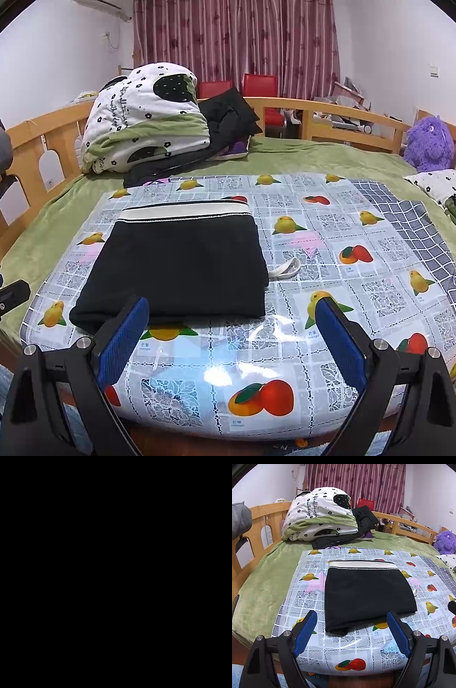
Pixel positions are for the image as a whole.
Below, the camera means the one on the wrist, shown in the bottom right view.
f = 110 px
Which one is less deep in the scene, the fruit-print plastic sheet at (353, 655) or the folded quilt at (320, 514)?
The fruit-print plastic sheet.
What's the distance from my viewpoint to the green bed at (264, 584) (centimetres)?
39.4 centimetres.
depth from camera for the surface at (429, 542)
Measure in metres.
1.133 metres.
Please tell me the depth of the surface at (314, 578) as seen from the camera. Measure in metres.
0.445 metres.
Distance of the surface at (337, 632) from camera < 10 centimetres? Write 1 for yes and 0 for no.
0
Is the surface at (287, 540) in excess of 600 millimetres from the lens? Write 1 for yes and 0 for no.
1
